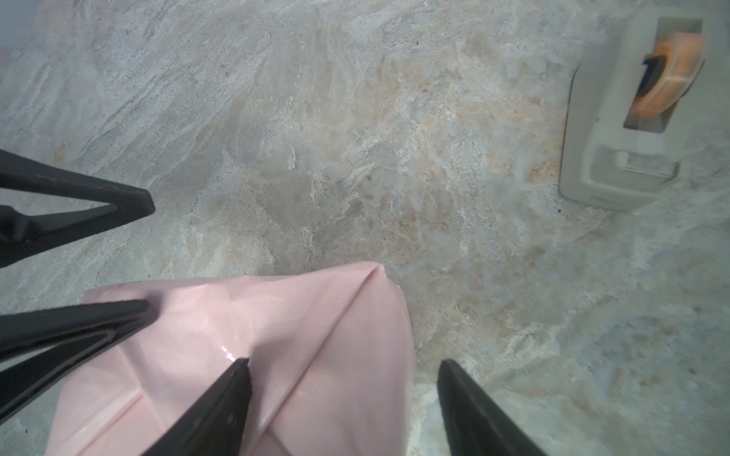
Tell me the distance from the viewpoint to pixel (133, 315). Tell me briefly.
The camera is 9.8 centimetres from pixel (133, 315).
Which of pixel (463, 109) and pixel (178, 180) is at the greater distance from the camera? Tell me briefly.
The farther one is pixel (178, 180).
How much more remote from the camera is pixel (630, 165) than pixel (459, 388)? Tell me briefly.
by 8.2 centimetres
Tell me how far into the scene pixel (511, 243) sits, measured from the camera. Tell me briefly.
It's roughly 20.3 centimetres from the lens.
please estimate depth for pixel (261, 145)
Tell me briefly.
I'd say 26.9 centimetres.
